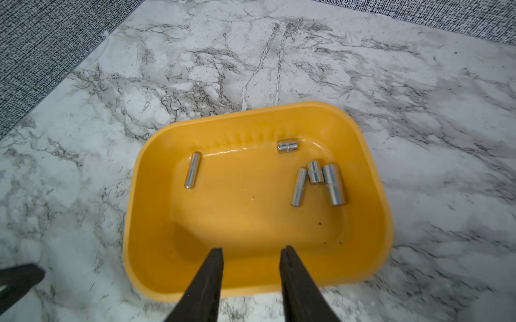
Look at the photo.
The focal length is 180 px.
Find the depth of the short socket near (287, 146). 24 cm
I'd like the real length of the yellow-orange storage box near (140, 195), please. 24 cm
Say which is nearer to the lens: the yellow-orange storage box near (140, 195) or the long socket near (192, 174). The yellow-orange storage box
